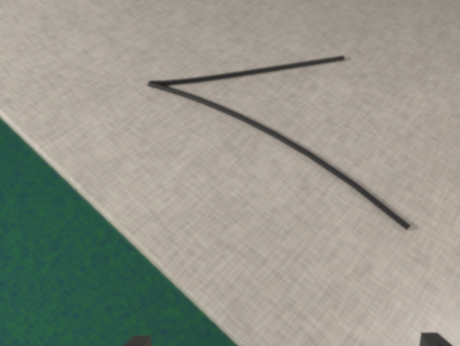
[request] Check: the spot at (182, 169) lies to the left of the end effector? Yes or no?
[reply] yes
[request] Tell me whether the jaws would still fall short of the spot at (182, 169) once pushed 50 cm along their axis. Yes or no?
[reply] no
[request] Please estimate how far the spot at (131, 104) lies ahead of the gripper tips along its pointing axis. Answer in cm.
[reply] 30.5 cm more.
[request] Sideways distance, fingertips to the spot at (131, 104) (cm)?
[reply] Maybe 16.0 cm left.
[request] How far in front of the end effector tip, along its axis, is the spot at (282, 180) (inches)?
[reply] Looks like 9.5 in.
